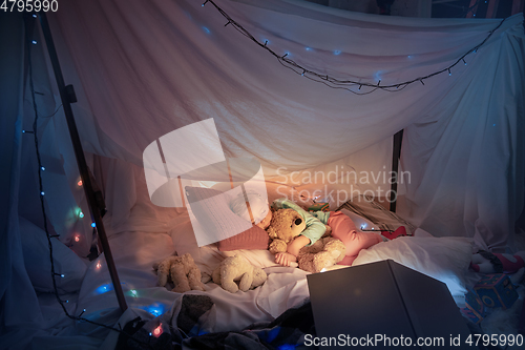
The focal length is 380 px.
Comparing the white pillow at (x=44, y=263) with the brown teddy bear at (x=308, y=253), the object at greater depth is the brown teddy bear.
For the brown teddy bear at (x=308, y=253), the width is 0.26 m.
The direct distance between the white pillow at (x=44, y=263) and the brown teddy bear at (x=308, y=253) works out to 1.22 m.
